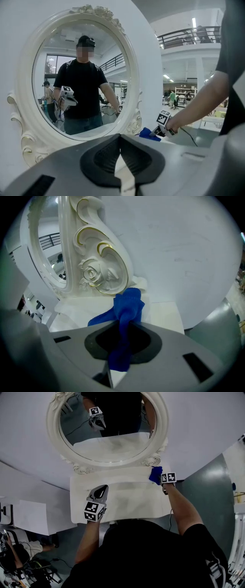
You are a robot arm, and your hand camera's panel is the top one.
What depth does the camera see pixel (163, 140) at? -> That's 519 mm.
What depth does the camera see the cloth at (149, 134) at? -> That's 435 mm.
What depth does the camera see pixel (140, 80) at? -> That's 481 mm.
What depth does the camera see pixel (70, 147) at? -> That's 53 mm.
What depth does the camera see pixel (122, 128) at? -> That's 370 mm.
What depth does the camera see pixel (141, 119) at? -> That's 497 mm.
